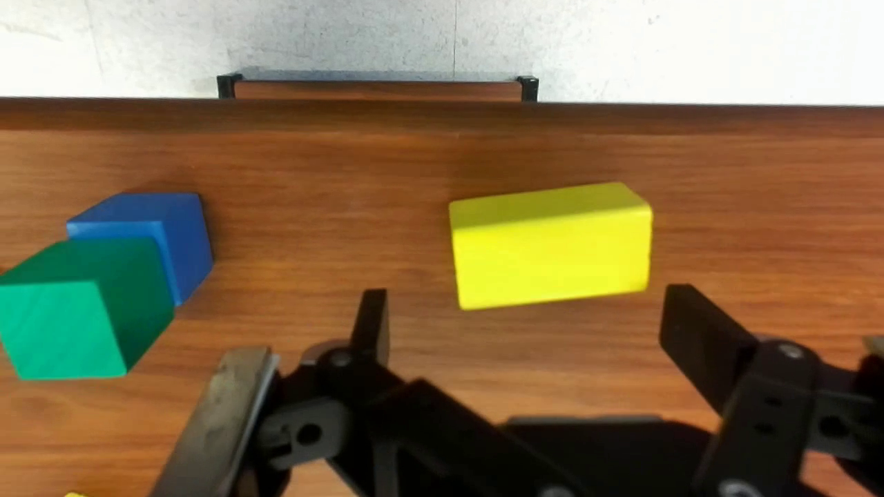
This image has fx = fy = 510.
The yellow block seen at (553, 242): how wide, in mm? 37
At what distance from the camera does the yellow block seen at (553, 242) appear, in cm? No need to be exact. 16
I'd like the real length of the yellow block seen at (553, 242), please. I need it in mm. 61
